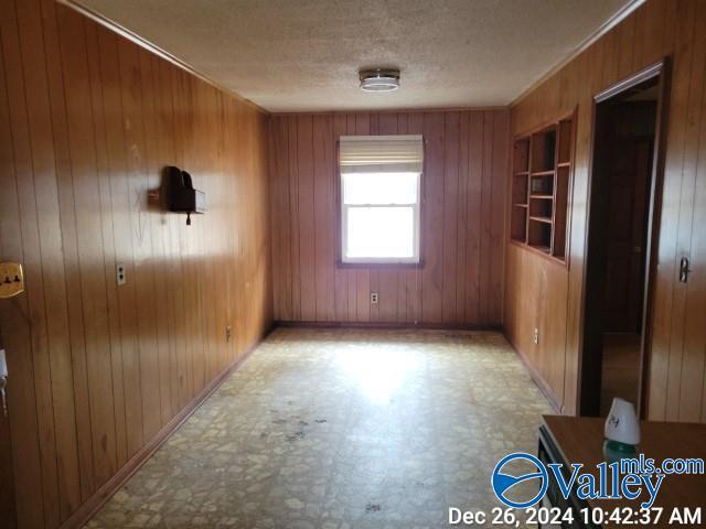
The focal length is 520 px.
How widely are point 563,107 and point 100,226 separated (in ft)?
9.73

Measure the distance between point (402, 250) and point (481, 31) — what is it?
3.10m

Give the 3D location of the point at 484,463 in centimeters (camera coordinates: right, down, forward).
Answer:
(72, 109, 285)

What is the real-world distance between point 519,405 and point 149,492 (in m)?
2.42

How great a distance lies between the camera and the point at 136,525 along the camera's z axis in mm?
2340

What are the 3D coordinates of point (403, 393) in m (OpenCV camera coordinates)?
(0.37, 0.96, 3.86)

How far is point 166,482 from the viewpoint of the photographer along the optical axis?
2699 mm

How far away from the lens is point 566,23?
8.84 feet

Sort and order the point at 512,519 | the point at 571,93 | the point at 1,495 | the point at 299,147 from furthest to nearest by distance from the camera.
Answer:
the point at 299,147, the point at 571,93, the point at 512,519, the point at 1,495

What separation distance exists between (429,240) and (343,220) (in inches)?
37.5

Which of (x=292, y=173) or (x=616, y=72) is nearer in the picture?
(x=616, y=72)

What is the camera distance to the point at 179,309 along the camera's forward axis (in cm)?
338

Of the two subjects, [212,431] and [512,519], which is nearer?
[512,519]

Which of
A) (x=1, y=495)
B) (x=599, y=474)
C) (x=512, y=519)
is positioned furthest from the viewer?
(x=512, y=519)

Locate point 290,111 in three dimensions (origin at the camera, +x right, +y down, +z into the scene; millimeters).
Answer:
(-655, -1605, 5469)

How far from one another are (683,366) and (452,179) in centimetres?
371

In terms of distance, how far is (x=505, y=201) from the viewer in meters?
5.42

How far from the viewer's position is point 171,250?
325 centimetres

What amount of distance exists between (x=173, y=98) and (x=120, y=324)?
1484mm

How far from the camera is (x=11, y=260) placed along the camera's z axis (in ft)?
6.29

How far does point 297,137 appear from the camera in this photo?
558 centimetres

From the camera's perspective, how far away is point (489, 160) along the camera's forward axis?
540cm

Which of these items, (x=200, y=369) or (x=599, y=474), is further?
(x=200, y=369)
